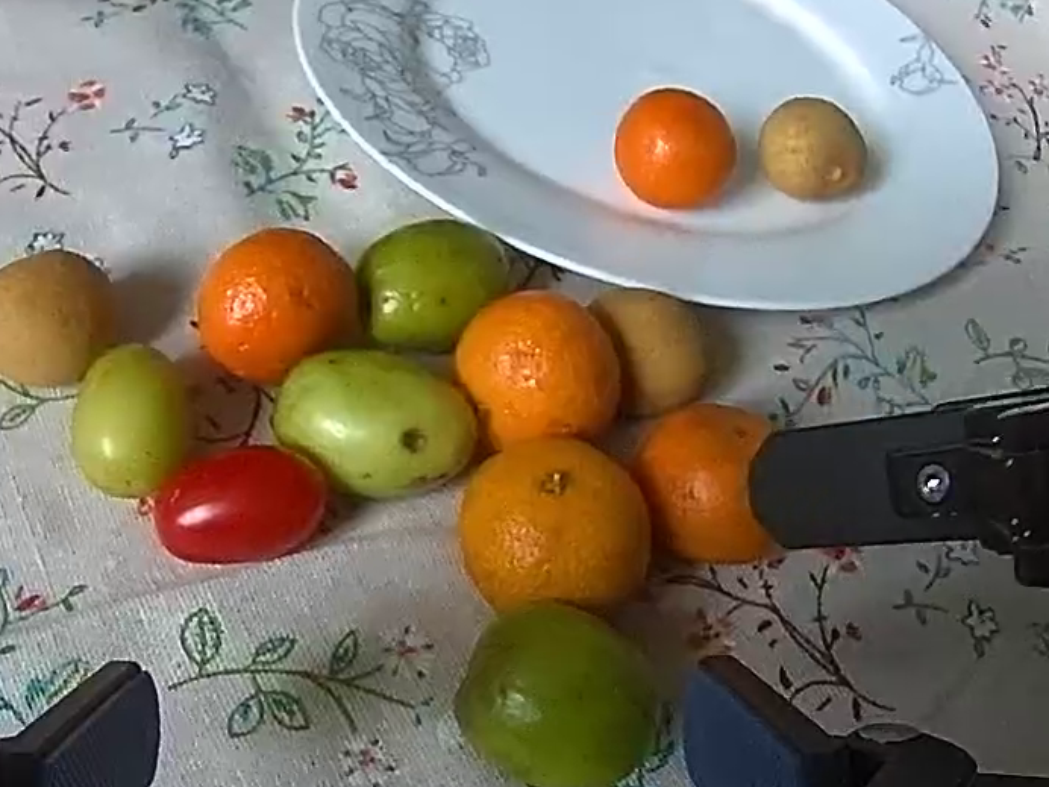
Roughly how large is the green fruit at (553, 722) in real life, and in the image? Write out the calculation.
Real span ≈ 2.9 cm
Endpoints: (524, 784), (603, 618)
Span in pixels = √((603 − 524)² + (784 − 618)²) = 184 px
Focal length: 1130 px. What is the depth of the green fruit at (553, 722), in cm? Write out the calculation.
Depth = focal length × real span / span in pixels = 1130 × 2.9 / 184 = 17.8 cm
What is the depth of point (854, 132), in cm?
26.8
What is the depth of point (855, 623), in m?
0.208
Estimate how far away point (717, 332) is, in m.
0.250
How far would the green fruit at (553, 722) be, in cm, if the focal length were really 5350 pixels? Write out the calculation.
Depth = focal length × real span / span in pixels = 5350 × 2.9 / 184 = 84.3 cm
